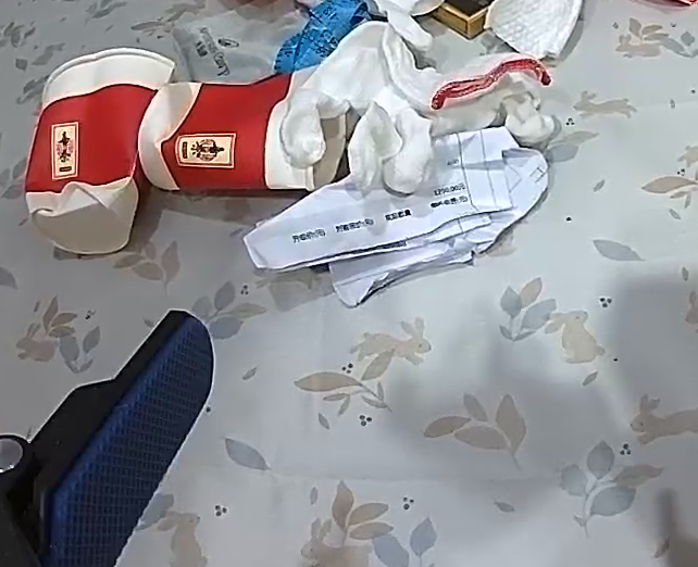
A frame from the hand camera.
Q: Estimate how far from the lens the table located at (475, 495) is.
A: The table located at (475, 495) sits about 22.3 cm away.
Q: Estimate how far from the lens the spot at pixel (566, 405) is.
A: The spot at pixel (566, 405) sits about 23.1 cm away.
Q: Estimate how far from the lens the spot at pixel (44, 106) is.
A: The spot at pixel (44, 106) sits about 31.3 cm away.
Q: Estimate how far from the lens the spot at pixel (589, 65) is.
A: The spot at pixel (589, 65) sits about 31.0 cm away.
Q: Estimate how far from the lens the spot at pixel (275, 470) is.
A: The spot at pixel (275, 470) sits about 24.1 cm away.
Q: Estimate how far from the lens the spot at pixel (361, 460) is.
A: The spot at pixel (361, 460) sits about 23.8 cm away.
